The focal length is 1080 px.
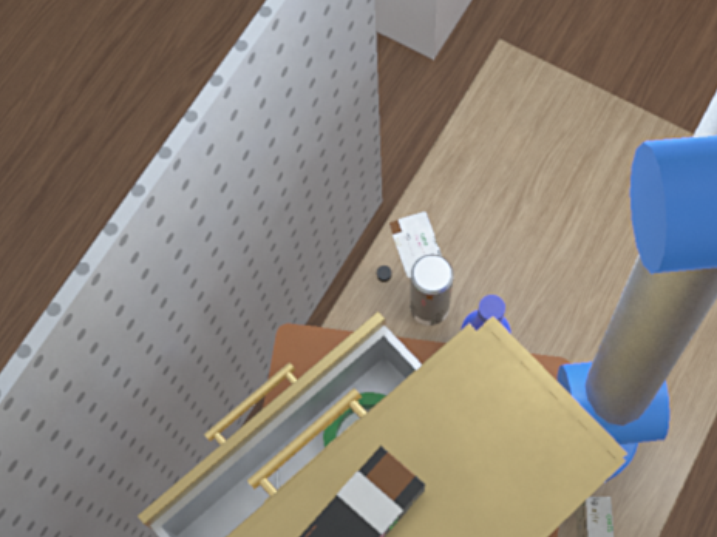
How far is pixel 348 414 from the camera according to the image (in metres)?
1.247

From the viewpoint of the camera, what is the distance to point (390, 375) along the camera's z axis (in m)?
1.273

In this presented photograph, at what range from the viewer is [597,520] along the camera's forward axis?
125.8 centimetres

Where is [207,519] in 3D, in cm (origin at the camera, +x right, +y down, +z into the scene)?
(-17.0, 28.4, 122.1)

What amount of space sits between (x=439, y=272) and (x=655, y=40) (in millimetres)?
1473

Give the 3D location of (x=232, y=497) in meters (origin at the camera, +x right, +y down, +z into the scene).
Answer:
(-0.143, 0.261, 1.229)

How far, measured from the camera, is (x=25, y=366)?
1233 millimetres

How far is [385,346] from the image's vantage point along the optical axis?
4.058 ft

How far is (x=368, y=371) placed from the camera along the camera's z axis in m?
1.276

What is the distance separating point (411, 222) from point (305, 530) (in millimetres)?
727

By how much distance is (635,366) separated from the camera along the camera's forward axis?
3.293 ft

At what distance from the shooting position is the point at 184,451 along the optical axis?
1.962 m

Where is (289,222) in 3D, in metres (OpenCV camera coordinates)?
(-0.118, -0.078, 1.871)

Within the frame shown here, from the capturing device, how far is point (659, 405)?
1154 mm
